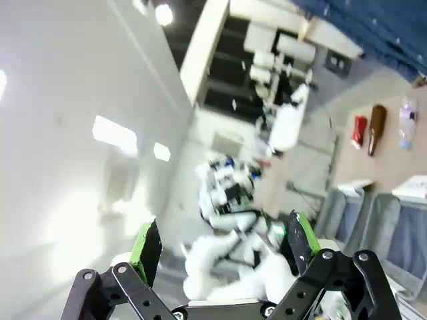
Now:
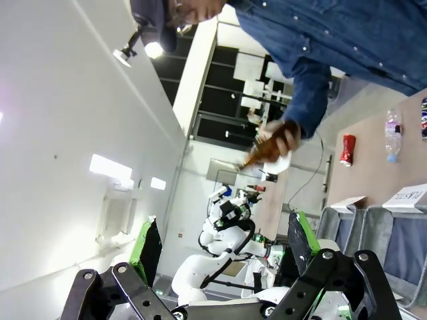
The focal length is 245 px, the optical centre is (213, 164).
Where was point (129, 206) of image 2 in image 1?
[131, 174]
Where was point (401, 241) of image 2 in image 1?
[407, 231]
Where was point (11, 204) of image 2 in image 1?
[12, 171]
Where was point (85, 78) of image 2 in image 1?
[92, 43]
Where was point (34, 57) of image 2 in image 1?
[39, 22]
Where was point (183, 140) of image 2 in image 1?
[189, 108]
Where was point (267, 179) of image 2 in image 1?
[273, 154]
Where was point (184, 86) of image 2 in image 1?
[192, 53]
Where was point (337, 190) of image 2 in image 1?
[345, 171]
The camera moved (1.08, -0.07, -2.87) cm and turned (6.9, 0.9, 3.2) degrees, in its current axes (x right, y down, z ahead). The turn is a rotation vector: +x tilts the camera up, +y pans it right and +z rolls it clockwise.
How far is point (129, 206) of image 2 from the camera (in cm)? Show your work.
Match in image 1: (131, 174)
Lens distortion: too large to triangulate
Depth by eye ≈ 317.5 cm
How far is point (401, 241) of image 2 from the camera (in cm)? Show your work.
Match in image 1: (407, 231)
Lens distortion: too large to triangulate
Depth by eye ≈ 50.1 cm
